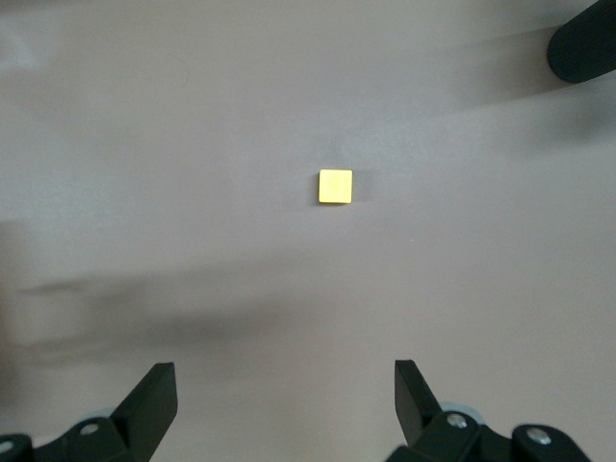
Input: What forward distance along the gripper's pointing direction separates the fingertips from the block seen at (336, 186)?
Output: Around 42.9 centimetres to go.
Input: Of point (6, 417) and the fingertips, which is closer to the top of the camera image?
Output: The fingertips are closer to the top edge than point (6, 417).
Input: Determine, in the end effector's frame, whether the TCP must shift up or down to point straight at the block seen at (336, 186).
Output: Move the gripper up.
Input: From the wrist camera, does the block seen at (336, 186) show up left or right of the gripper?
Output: From what I can see, right.
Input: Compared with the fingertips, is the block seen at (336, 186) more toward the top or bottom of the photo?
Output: The block seen at (336, 186) is closer to the top edge than the fingertips.
